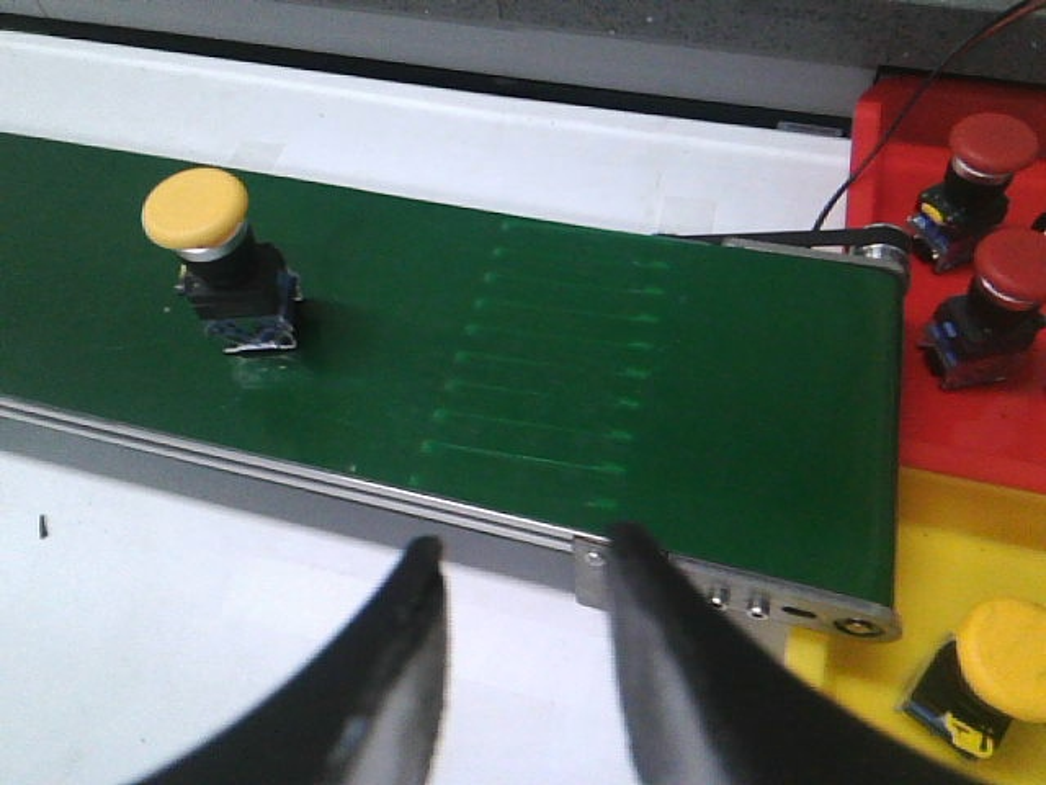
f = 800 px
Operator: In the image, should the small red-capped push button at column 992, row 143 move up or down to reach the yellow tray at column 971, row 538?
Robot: down
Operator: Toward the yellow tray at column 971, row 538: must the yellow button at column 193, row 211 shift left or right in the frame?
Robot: right
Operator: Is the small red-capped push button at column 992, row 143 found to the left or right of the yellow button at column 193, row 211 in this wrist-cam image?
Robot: right
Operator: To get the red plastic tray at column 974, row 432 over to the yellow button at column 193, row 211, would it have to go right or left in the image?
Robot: left
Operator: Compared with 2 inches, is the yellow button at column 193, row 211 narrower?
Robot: yes
